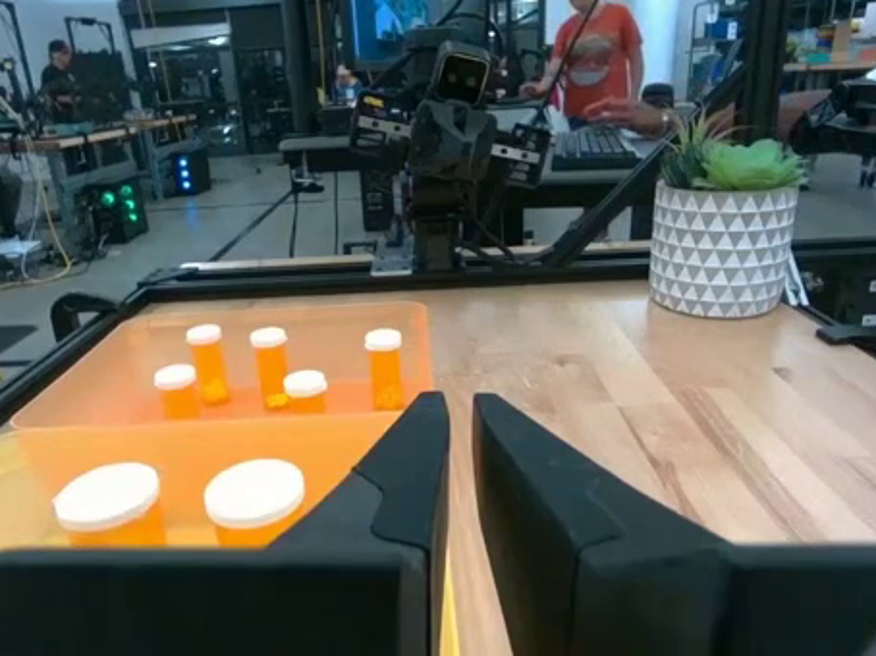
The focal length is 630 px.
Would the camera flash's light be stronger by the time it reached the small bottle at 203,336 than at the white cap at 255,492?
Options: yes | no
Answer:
no
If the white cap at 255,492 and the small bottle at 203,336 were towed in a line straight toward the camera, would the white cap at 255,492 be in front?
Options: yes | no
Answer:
yes
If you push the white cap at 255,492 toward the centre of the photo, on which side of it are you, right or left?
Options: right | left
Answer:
left
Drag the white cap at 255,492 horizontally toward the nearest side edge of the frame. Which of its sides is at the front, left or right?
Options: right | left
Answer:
left
